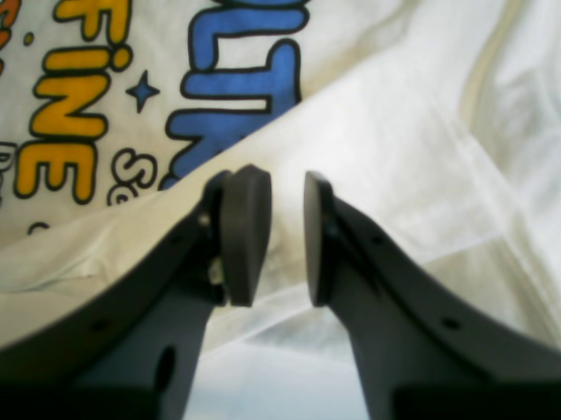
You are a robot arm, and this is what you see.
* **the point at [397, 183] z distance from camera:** 14 cm
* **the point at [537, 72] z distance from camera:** 13 cm
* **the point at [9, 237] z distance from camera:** 21 cm
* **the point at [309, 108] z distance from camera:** 16 cm
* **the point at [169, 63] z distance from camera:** 19 cm
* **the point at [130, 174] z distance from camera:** 19 cm
